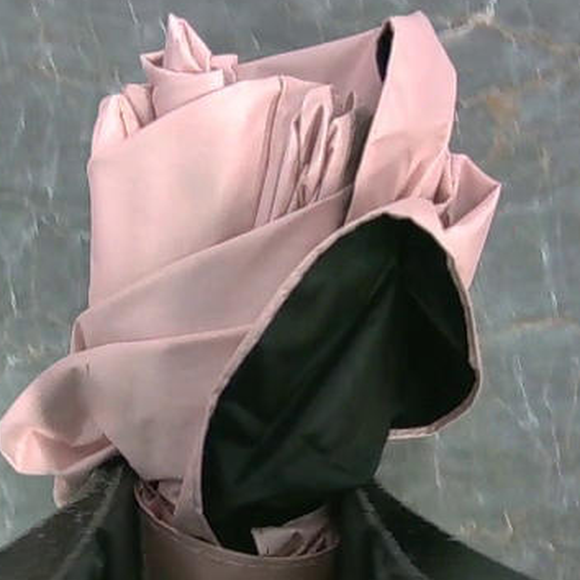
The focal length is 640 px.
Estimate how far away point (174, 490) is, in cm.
11.7
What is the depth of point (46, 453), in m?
0.126
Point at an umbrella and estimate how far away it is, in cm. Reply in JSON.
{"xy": [292, 223], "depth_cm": 11.0}
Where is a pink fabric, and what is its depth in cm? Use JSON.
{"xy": [230, 171], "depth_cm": 11.5}
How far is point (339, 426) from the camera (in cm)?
10.8
